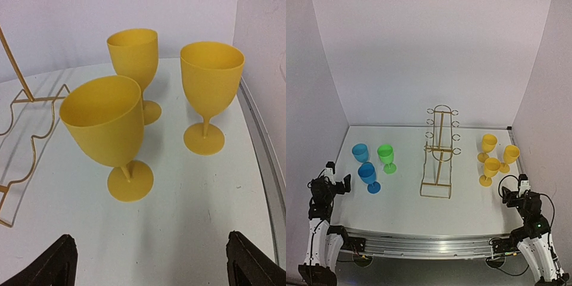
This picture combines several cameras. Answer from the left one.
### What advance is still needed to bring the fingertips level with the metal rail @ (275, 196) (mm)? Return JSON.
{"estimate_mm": 156}

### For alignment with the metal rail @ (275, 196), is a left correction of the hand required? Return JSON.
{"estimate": false}

